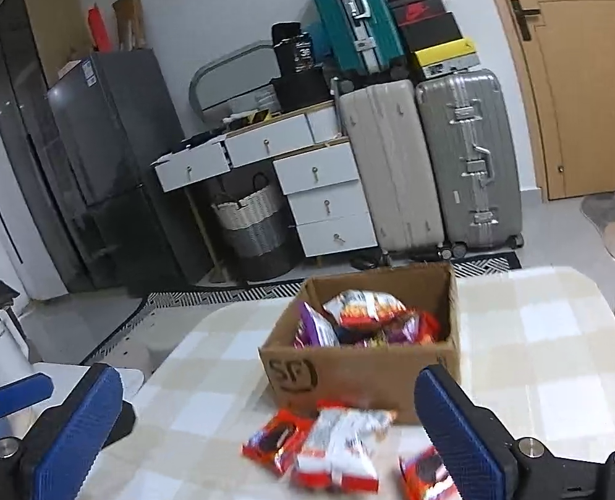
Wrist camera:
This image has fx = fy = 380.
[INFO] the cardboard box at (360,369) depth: 0.37 metres
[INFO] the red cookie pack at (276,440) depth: 0.39 metres
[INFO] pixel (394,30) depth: 1.43 metres
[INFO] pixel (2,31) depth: 1.93 metres
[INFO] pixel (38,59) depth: 1.96 metres
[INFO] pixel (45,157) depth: 2.36 metres
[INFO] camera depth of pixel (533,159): 1.96 metres
